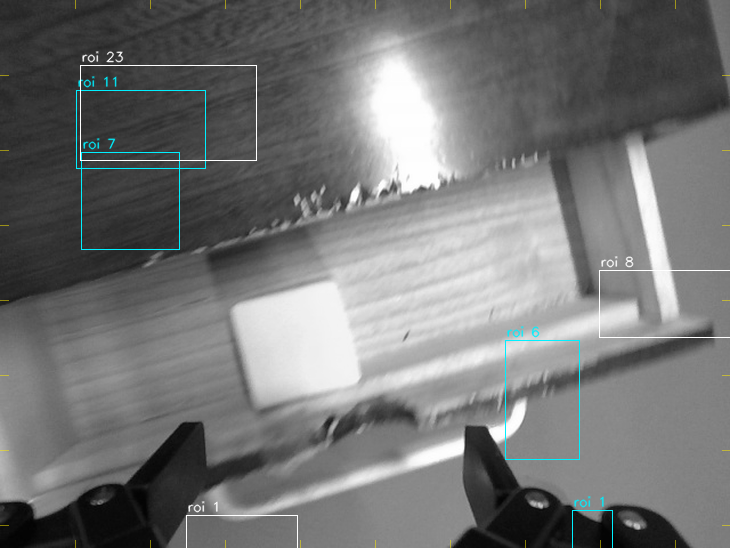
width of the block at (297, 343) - 5.3 centimetres.
